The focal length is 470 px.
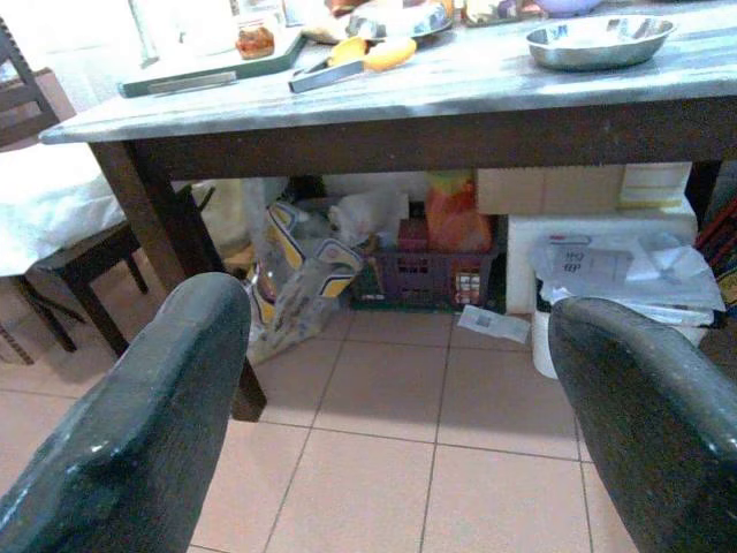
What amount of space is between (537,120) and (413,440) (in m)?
0.69

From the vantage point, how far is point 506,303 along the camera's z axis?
1.17 meters

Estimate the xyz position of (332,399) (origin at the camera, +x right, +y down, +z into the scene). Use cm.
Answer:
(-9.6, 27.8, 107.5)

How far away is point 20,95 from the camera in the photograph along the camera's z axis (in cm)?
117.3

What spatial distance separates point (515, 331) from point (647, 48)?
0.76 m

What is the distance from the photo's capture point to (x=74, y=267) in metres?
0.93

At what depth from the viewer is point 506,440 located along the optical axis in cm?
93.2

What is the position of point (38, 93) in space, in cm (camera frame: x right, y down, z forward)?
(-86.1, -47.1, 119.9)

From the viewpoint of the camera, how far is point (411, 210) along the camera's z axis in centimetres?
126.0

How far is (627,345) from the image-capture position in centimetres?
7.6

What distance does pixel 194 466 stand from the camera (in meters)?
0.07

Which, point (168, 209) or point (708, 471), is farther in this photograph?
point (168, 209)

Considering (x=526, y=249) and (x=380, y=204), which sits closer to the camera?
(x=526, y=249)

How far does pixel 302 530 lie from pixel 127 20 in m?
1.21

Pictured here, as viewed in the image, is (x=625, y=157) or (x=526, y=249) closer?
(x=625, y=157)

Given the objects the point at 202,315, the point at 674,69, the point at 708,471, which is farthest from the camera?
the point at 674,69

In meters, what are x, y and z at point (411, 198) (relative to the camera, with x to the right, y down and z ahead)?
(0.100, -0.210, 1.265)

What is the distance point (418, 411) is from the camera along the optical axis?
3.321 feet

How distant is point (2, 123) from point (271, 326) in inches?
34.00

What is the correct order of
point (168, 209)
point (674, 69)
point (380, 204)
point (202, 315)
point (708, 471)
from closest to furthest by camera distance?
1. point (708, 471)
2. point (202, 315)
3. point (674, 69)
4. point (168, 209)
5. point (380, 204)

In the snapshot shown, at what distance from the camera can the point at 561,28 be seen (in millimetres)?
565

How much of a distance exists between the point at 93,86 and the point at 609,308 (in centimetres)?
163.3

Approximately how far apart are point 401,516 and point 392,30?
81.1cm
